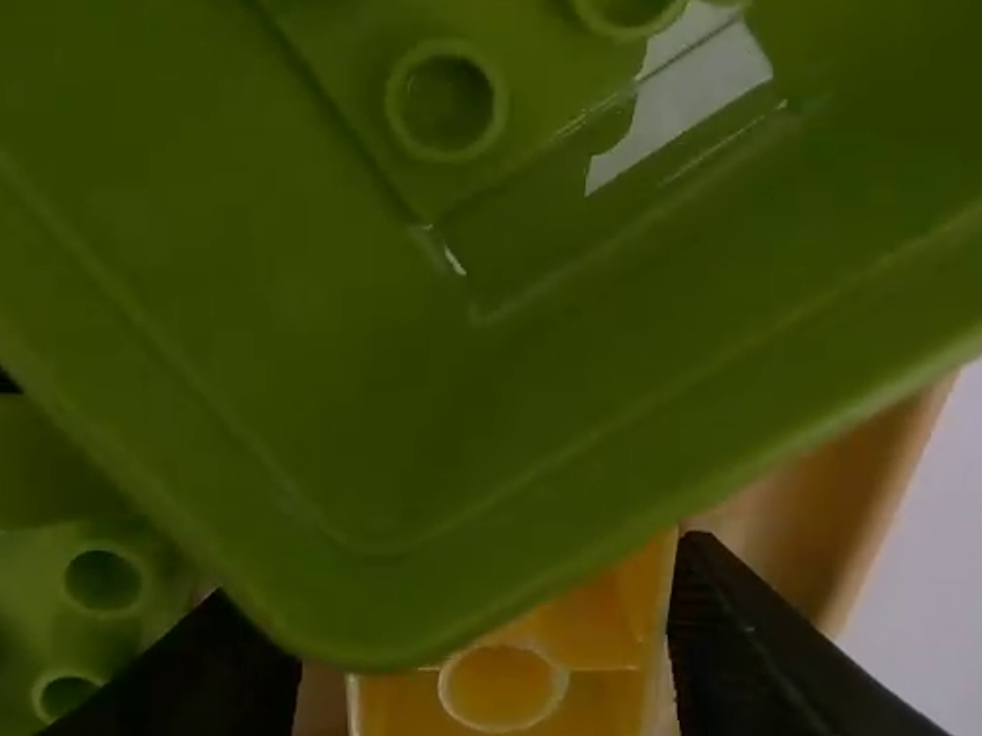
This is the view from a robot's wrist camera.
The camera is separated from the yellow block @ 500,690 by 0.08 metres.
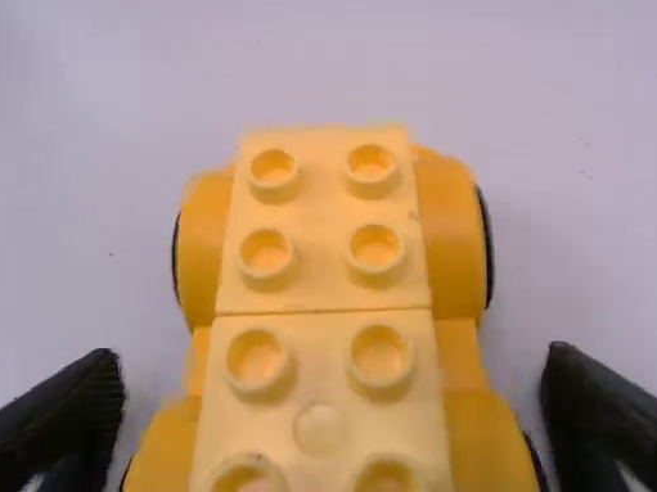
The camera is separated from the car @ 322,311 by 0.07 metres.
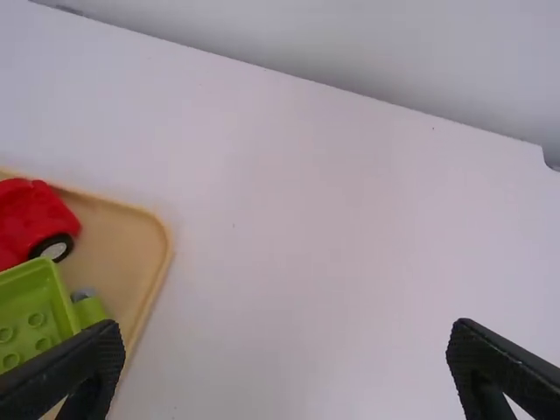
The camera is separated from the green block @ 31,320 by 0.20 metres.
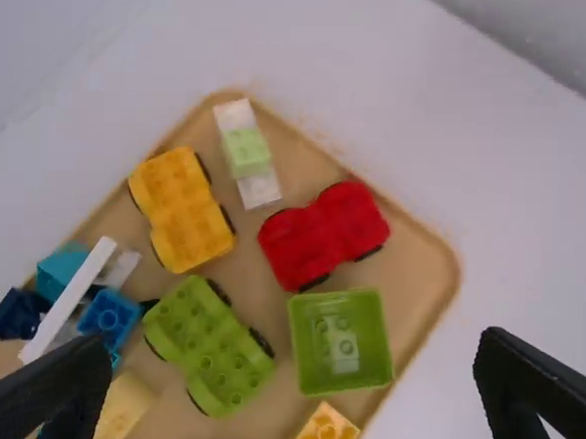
The camera is separated from the green hollow block @ 341,342 by 0.28 metres.
